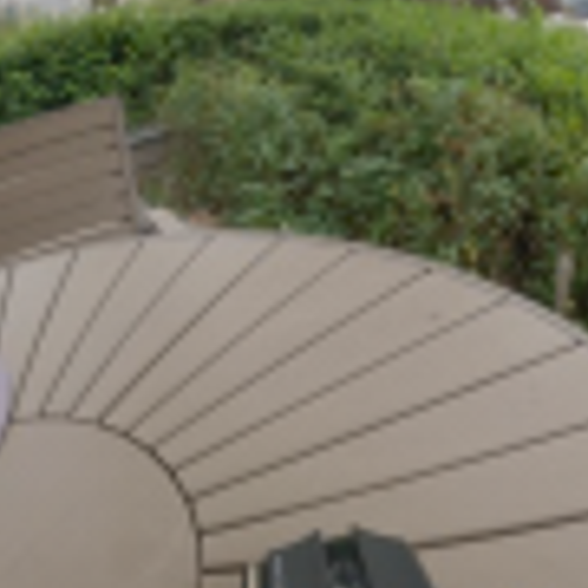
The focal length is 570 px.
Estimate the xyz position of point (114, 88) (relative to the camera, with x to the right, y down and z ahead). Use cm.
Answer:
(-115.5, -132.9, 330.2)

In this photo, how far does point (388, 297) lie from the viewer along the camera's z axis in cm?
42.7

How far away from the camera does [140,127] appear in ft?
11.49

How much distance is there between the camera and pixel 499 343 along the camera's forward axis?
0.36 meters

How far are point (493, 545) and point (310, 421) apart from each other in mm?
122

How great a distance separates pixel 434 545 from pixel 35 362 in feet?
1.00

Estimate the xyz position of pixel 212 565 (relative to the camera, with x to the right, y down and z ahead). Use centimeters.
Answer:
(-3.9, 11.4, 22.6)

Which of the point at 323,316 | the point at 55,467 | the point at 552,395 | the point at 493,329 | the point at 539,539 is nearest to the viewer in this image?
the point at 539,539

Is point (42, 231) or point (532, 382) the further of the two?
point (42, 231)

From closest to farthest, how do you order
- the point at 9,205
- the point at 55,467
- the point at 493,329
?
the point at 55,467 < the point at 493,329 < the point at 9,205

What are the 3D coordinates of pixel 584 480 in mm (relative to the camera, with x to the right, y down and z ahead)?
(145, 90, 249)

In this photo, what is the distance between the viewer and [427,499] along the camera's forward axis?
0.821 feet

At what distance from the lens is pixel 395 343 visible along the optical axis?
1.213 feet

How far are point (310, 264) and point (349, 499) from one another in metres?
0.26

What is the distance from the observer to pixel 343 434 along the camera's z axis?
0.971ft

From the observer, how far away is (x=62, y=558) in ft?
0.77

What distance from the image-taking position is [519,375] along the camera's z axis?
331 mm

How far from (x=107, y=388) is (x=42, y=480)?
81mm

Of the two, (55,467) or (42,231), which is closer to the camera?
(55,467)

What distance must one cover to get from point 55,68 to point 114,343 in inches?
129.40

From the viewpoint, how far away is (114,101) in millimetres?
1032

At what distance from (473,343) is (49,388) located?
28.6 centimetres

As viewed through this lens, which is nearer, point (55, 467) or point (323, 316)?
point (55, 467)
